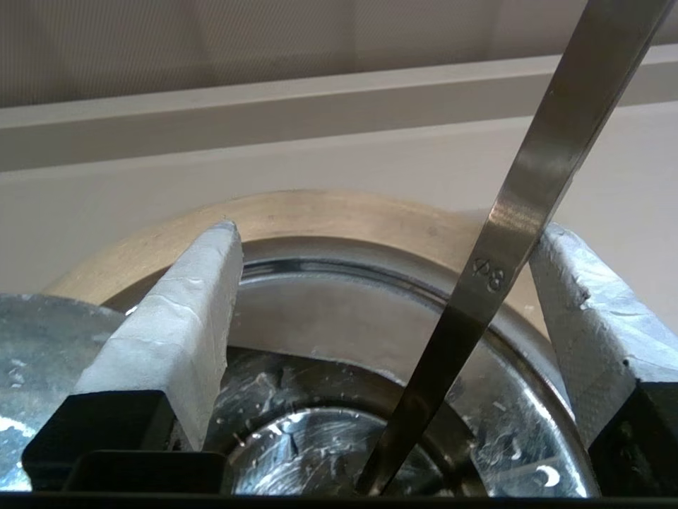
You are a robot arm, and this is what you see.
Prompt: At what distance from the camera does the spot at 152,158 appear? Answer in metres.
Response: 0.292 m.

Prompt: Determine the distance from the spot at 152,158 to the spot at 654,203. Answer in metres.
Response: 0.301 m.

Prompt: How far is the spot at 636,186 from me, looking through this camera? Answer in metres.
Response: 0.262 m.

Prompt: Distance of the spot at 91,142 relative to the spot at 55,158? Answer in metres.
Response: 0.027 m.

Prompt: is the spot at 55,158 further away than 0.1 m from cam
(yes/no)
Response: Yes.

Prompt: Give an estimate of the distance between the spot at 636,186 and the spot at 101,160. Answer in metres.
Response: 0.326 m.

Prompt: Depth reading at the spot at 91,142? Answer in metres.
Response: 0.286 m.

